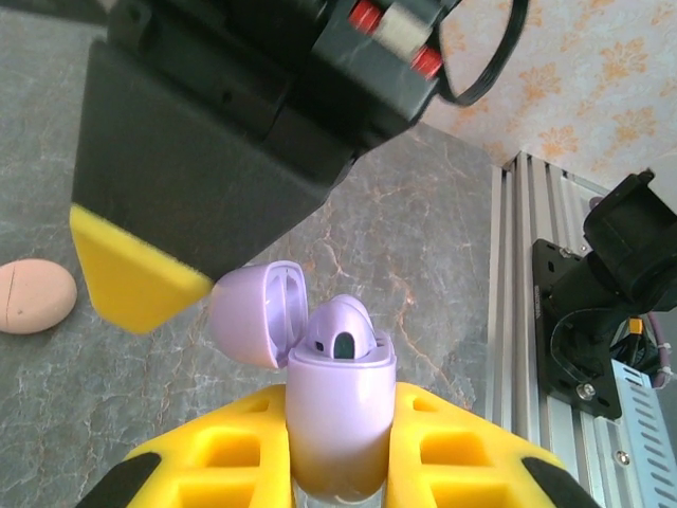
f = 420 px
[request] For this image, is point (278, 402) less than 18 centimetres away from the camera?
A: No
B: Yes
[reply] B
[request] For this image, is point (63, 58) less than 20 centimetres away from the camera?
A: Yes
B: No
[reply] B
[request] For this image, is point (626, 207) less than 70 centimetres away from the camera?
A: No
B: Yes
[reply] B
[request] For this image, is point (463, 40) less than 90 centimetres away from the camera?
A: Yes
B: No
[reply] A
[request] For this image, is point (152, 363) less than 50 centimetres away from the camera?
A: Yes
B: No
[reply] A
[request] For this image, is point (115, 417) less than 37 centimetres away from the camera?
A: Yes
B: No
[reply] A
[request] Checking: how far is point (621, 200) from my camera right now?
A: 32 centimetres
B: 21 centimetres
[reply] A
